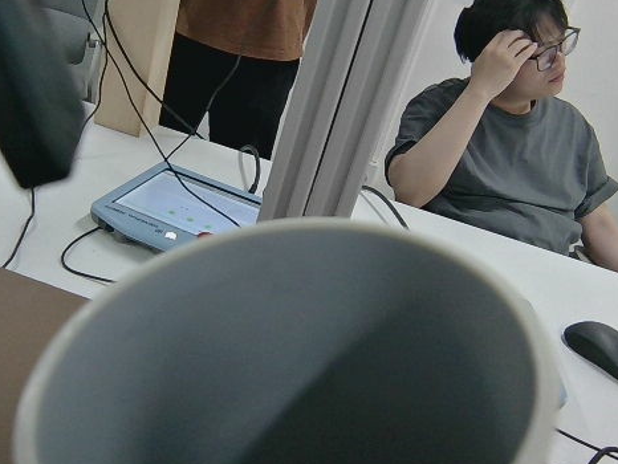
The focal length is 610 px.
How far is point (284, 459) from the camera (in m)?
0.157
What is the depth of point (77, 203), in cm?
87.5
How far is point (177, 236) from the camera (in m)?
0.796
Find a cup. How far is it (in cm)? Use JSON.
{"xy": [293, 370], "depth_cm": 14.7}
